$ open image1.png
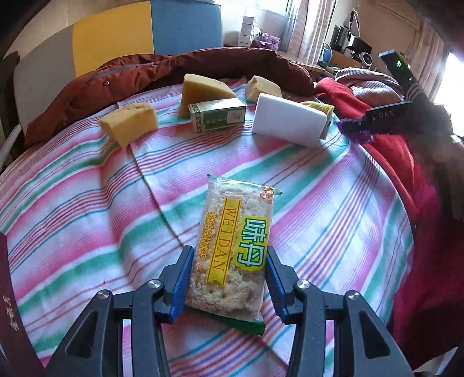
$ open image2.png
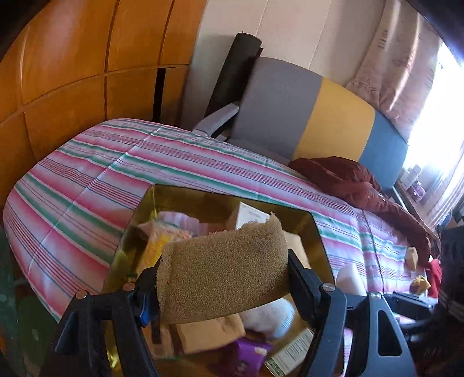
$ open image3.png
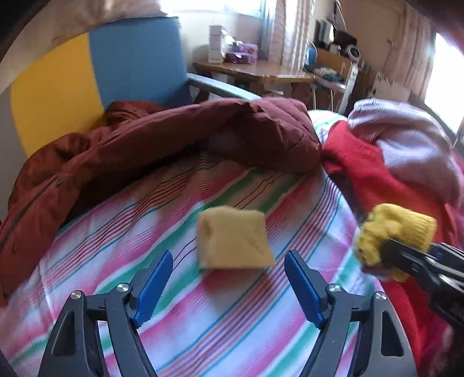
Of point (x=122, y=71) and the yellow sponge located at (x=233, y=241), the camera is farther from point (x=122, y=71).
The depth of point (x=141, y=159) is 7.8 inches.
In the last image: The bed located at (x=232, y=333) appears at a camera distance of 5.2 inches.
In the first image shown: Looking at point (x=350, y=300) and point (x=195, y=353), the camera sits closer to point (x=350, y=300).
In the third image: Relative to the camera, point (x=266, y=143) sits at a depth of 7.8 inches.
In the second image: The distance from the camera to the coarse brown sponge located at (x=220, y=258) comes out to 3.4 inches.
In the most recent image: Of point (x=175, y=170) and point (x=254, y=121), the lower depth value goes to point (x=254, y=121).
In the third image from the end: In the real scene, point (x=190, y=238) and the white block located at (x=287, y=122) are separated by 7.5 inches, point to point.
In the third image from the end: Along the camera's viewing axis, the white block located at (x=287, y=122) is 8.4 inches out.
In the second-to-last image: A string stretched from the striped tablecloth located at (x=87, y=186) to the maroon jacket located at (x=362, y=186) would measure 25.9 inches.
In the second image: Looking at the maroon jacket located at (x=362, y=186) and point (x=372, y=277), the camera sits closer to point (x=372, y=277).
